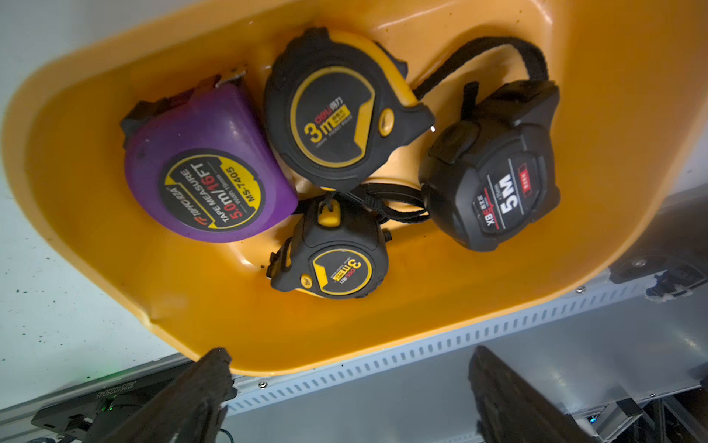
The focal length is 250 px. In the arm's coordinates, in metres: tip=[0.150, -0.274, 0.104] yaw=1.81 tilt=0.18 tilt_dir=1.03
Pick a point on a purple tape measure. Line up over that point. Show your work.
Purple tape measure: at (205, 177)
Where the gripper would land: (337, 254)
Error right in the image ≈ -0.057 m
Error up in the image ≈ 0.048 m
Image right, in the arm's axes = (cos(yaw), sin(yaw)) = (cos(1.81), sin(1.81)) = (-0.237, 0.972)
Image up, in the arm's axes = (-sin(yaw), cos(yaw)) = (-0.972, -0.237)
Move = error right * image right + error up * image up = -0.057 * (-0.237, 0.972) + 0.048 * (-0.972, -0.237) = (-0.033, -0.067) m
New position = tip + move = (0.150, -0.274) + (-0.033, -0.067) = (0.117, -0.341) m
Length of the move = sqrt((-0.033)^2 + (-0.067)^2) = 0.075 m
Lined up to begin with (within 0.02 m)? 0.075 >= 0.02, so no
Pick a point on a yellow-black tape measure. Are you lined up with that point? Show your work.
Yellow-black tape measure: at (345, 111)
Where the gripper would land: (337, 254)
Error right in the image ≈ 0.006 m
Error up in the image ≈ 0.072 m
Image right, in the arm's axes = (cos(yaw), sin(yaw)) = (cos(1.81), sin(1.81)) = (-0.237, 0.972)
Image up, in the arm's axes = (-sin(yaw), cos(yaw)) = (-0.972, -0.237)
Move = error right * image right + error up * image up = 0.006 * (-0.237, 0.972) + 0.072 * (-0.972, -0.237) = (-0.071, -0.011) m
New position = tip + move = (0.150, -0.274) + (-0.071, -0.011) = (0.079, -0.285) m
Length of the move = sqrt((-0.071)^2 + (-0.011)^2) = 0.072 m
Lined up (within 0.02 m)? 0.072 >= 0.02, so no
